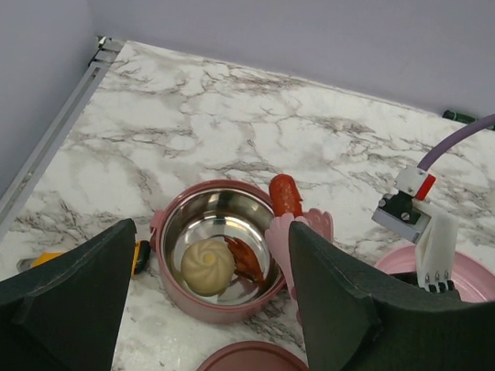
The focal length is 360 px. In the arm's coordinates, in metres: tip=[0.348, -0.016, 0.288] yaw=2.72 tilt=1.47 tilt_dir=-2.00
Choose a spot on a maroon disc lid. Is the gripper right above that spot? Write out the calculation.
Maroon disc lid: at (247, 369)
Where the gripper would land: (189, 347)
Gap right in the picture: about 0.060 m
Gap up in the picture: about -0.020 m
Picture right, in the arm's axes = (cos(yaw), sin(yaw)) = (cos(2.72), sin(2.72)) = (-0.912, 0.409)
Picture up, in the arm's axes = (-sin(yaw), cos(yaw)) = (-0.409, -0.912)
Move = gap right * picture right + gap up * picture up = 0.060 * (-0.912, 0.409) + (-0.020) * (-0.409, -0.912) = (-0.047, 0.043) m
Goal = tip + move = (0.348, -0.016) + (-0.047, 0.043) = (0.301, 0.027) m
Distance to move = sqrt((-0.047)^2 + 0.043^2) = 0.064 m
Lined up (within 0.02 m)? 0.064 >= 0.02, so no
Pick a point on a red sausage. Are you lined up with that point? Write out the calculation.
Red sausage: at (284, 193)
Where the gripper would land: (189, 347)
Gap right in the picture: about 0.075 m
Gap up in the picture: about 0.107 m
Picture right, in the arm's axes = (cos(yaw), sin(yaw)) = (cos(2.72), sin(2.72)) = (-0.912, 0.409)
Picture up, in the arm's axes = (-sin(yaw), cos(yaw)) = (-0.409, -0.912)
Move = gap right * picture right + gap up * picture up = 0.075 * (-0.912, 0.409) + 0.107 * (-0.409, -0.912) = (-0.112, -0.067) m
Goal = tip + move = (0.348, -0.016) + (-0.112, -0.067) = (0.236, -0.083) m
Distance to move = sqrt((-0.112)^2 + (-0.067)^2) = 0.131 m
Lined up (within 0.02 m)? 0.131 >= 0.02, so no
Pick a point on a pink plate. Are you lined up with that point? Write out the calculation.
Pink plate: at (478, 284)
Where the gripper would land: (189, 347)
Gap right in the picture: about 0.350 m
Gap up in the picture: about 0.075 m
Picture right, in the arm's axes = (cos(yaw), sin(yaw)) = (cos(2.72), sin(2.72)) = (-0.912, 0.409)
Picture up, in the arm's axes = (-sin(yaw), cos(yaw)) = (-0.409, -0.912)
Move = gap right * picture right + gap up * picture up = 0.350 * (-0.912, 0.409) + 0.075 * (-0.409, -0.912) = (-0.350, 0.075) m
Goal = tip + move = (0.348, -0.016) + (-0.350, 0.075) = (-0.002, 0.059) m
Distance to move = sqrt((-0.350)^2 + 0.075^2) = 0.358 m
Lined up (within 0.02 m)? 0.358 >= 0.02, so no
